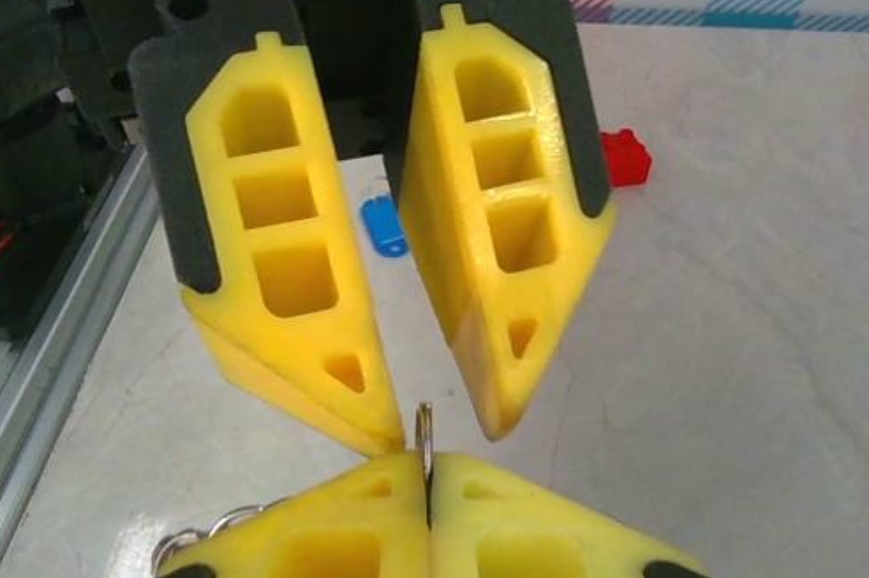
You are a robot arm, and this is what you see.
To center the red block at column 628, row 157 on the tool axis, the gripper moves 12.7 cm right and 7.6 cm down.
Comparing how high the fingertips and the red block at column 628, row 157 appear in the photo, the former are lower.
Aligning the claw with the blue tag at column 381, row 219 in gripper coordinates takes 2.4 cm left and 9.9 cm down.
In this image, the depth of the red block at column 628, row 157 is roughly 42.8 cm.
